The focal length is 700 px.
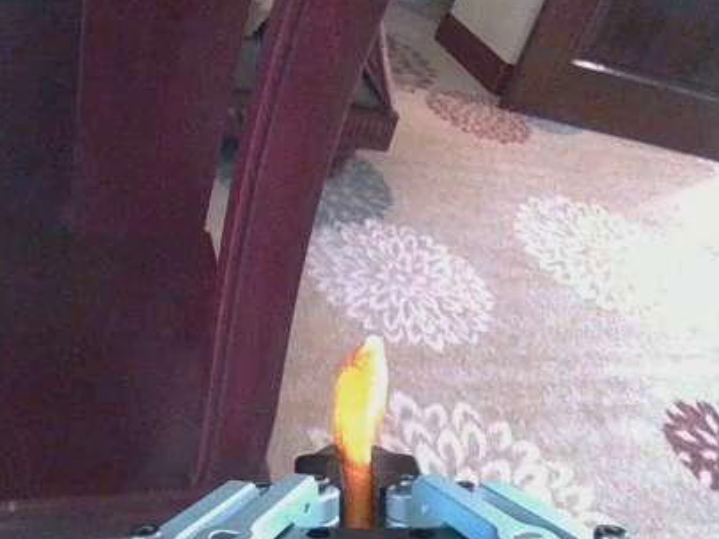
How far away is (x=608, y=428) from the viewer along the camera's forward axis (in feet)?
3.31

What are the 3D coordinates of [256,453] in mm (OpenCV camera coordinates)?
(-100, 179, 662)

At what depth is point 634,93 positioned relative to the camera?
195.1 centimetres

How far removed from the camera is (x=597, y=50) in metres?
1.88

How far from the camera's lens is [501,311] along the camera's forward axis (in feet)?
3.83

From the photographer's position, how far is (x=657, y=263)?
1469 mm

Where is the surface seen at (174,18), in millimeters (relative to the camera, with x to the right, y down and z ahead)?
(-209, -283, 786)

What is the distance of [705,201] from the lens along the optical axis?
1.82 meters

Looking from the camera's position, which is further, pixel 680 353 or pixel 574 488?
pixel 680 353

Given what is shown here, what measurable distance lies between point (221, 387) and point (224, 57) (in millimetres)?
424

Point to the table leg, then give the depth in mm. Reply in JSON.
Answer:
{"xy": [292, 164], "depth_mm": 533}

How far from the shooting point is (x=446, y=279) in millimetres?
1194

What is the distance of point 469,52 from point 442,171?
2.430 feet

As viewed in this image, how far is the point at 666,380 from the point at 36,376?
3.112 ft

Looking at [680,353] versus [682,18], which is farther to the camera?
[682,18]

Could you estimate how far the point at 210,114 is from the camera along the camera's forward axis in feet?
2.86

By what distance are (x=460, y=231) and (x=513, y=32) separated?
85.6 cm

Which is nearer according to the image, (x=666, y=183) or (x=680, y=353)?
(x=680, y=353)
